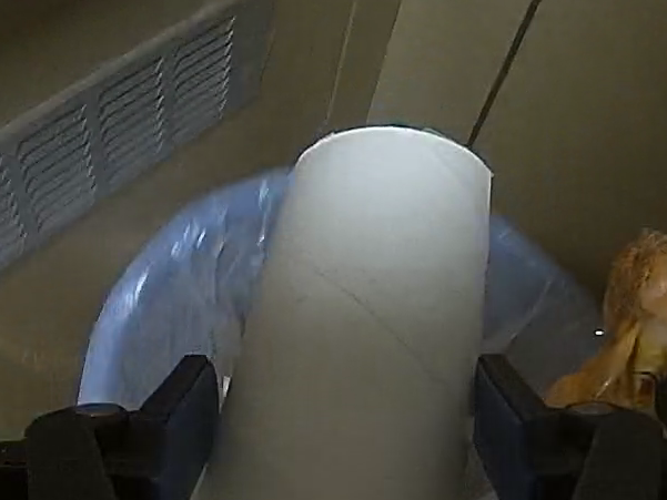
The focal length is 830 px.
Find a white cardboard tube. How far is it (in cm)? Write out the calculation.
Location: (367, 347)
Edge pixels: (241, 354), (470, 382)
Size in the image = sqrt((470 - 241)^2 + (382 - 354)^2) = 231 px
Actual size ≈ 4.1 cm
Distance from the camera = focal length * actual size / size in the image = 830 * 4.1 / 231 = 14.7 cm
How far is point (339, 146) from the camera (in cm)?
17.7
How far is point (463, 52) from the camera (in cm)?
44.0
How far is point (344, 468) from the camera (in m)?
0.122
